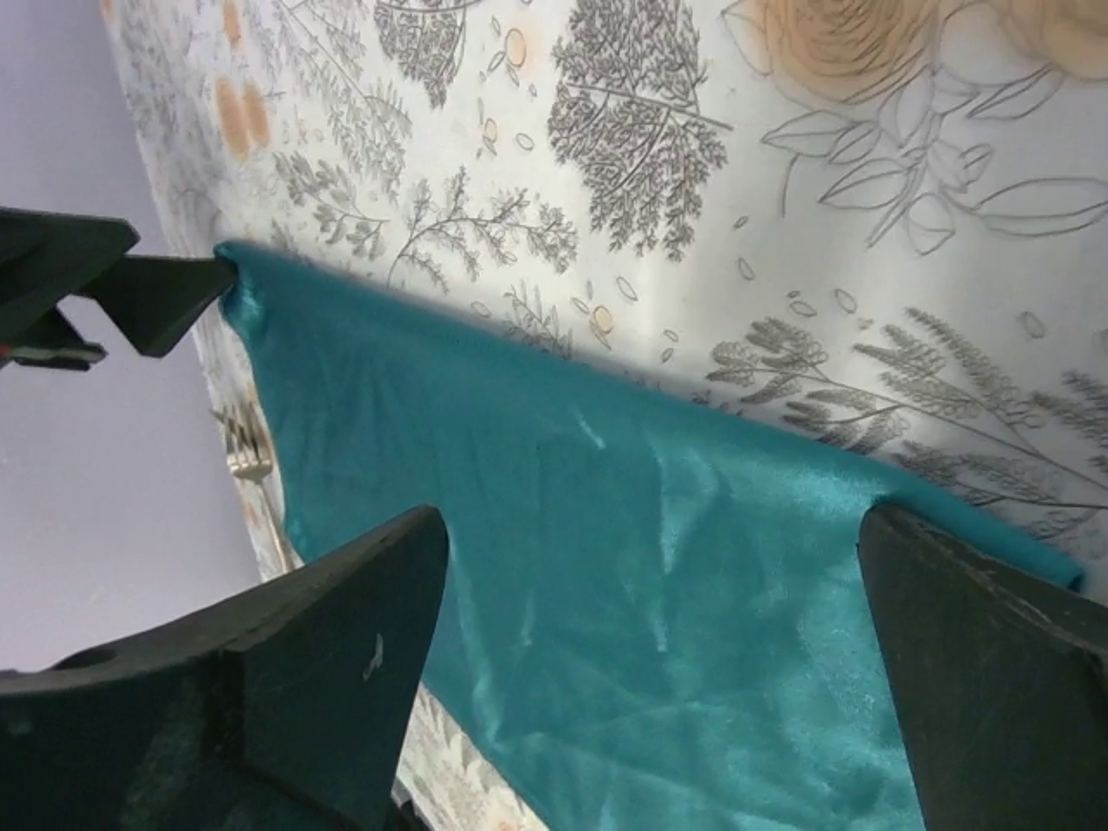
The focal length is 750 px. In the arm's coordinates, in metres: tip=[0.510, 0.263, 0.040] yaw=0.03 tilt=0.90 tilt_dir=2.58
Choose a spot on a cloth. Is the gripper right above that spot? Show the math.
Cloth: pixel (658, 676)
Spot straight below the gripper: (754, 466)
Gap right in the picture ≈ -0.036 m
Gap up in the picture ≈ -0.087 m
Picture right, in the arm's axes = (cos(yaw), sin(yaw)) = (cos(0.03), sin(0.03)) = (1.000, 0.030)
Picture up, in the arm's axes = (-sin(yaw), cos(yaw)) = (-0.030, 1.000)
Move = gap right * picture right + gap up * picture up = -0.036 * (1.000, 0.030) + (-0.087) * (-0.030, 1.000) = (-0.033, -0.088) m
New position = tip + move = (0.510, 0.263) + (-0.033, -0.088) = (0.477, 0.175) m
Length of the move = sqrt((-0.033)^2 + (-0.088)^2) = 0.094 m
Lined up (within 0.02 m)? 0.094 >= 0.02, so no
